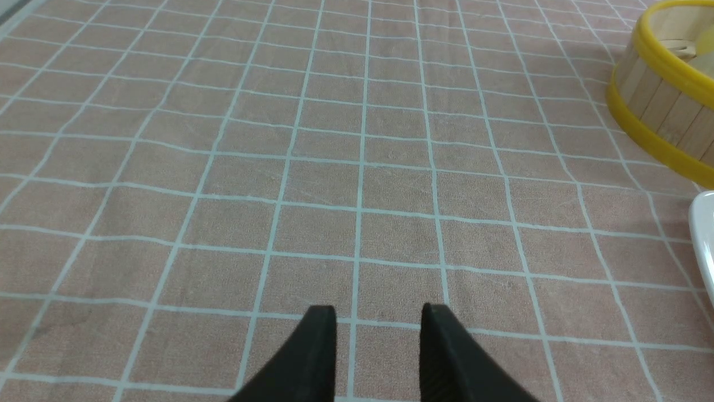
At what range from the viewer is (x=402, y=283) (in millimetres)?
275

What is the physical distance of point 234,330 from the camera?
0.24 metres

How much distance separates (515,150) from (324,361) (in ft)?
1.03

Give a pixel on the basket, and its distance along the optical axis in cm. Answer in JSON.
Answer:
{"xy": [664, 110], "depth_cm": 37.3}

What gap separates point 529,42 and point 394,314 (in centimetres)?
36.5

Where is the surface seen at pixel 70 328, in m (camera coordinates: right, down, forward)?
(-0.131, 0.058, 0.235)

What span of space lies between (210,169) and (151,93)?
9.9cm

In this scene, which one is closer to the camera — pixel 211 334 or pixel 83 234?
pixel 211 334

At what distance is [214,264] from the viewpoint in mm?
271

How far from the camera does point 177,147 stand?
338 mm

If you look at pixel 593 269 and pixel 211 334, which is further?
pixel 593 269

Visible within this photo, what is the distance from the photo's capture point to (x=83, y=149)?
32.7cm

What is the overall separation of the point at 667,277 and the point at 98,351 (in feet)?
0.99

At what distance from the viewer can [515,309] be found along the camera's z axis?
0.27m

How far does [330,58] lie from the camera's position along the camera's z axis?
0.45 m

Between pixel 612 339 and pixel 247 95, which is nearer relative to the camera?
pixel 612 339

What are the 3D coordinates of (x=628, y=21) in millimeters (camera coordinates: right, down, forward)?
(305, -202, 581)

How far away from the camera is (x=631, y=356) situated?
0.26 meters
